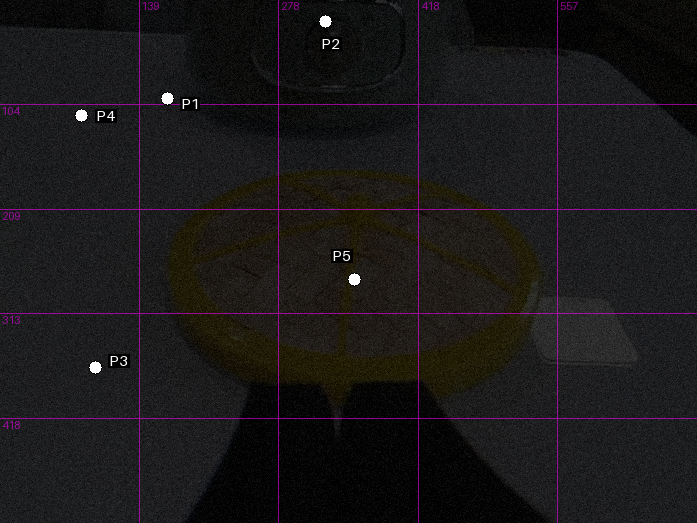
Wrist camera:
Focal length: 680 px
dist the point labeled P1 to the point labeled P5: 0.37m
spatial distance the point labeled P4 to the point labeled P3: 0.33m
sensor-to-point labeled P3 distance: 0.34m
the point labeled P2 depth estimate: 0.52m
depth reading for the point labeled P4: 0.60m
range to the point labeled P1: 0.65m
